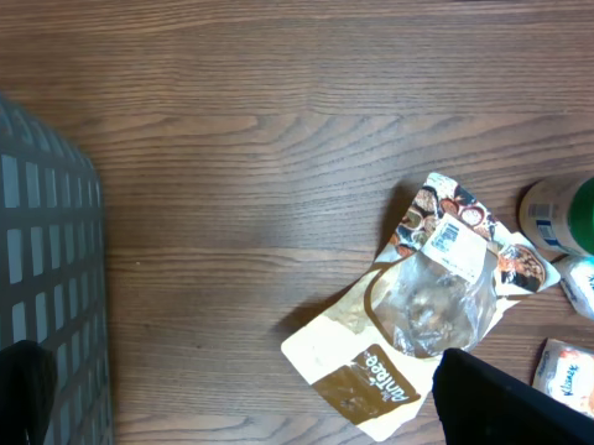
Q1. Relative to the gripper, which way, right or left in the camera view, is the green-lidded jar's sideways misalignment?
[1] right
[2] left
A1. 1

Q2. If this photo were flipped vertically, which side would the green-lidded jar be on, right or left?
[1] right
[2] left
A2. 1

